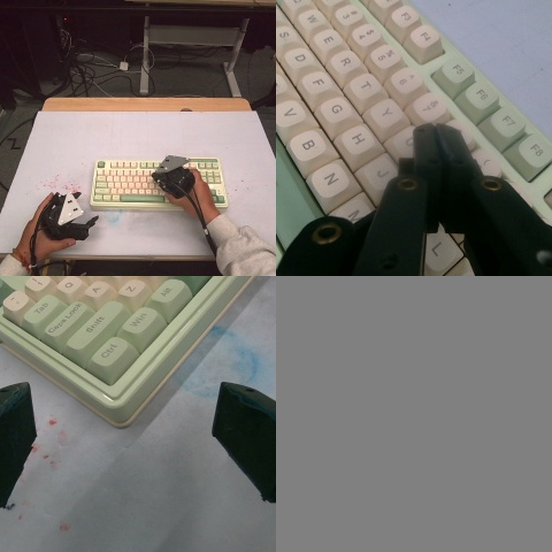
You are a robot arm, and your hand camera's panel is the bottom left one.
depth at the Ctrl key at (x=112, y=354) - 12.1cm
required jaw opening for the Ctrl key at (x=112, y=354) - 2.2cm
